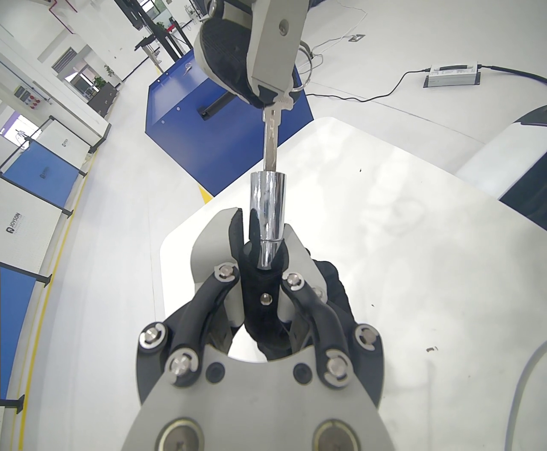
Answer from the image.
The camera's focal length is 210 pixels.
checking depth order, the spot at pixel column 174, row 169 or the key at column 270, row 140 nearer the camera?
=> key at column 270, row 140
checking depth order, the lock at column 265, row 214 or the spot at pixel column 96, row 326 nearer the camera?
=> lock at column 265, row 214
checking depth order, the spot at pixel column 99, row 71 or the spot at pixel column 403, row 209 nearer the camera?
=> spot at pixel column 403, row 209
